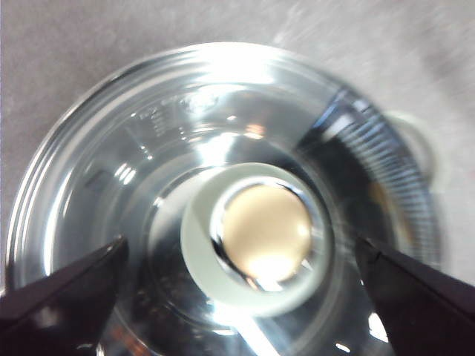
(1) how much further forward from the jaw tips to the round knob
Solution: 0.9 cm
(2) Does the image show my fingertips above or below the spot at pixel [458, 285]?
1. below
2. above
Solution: 2
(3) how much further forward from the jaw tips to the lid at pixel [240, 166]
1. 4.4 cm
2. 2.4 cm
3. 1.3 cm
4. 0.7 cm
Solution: 1
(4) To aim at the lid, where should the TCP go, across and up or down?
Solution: 0.1 cm left; 1.9 cm up
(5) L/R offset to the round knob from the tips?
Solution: 1.0 cm right
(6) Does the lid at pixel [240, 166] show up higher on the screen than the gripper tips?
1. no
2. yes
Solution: 2
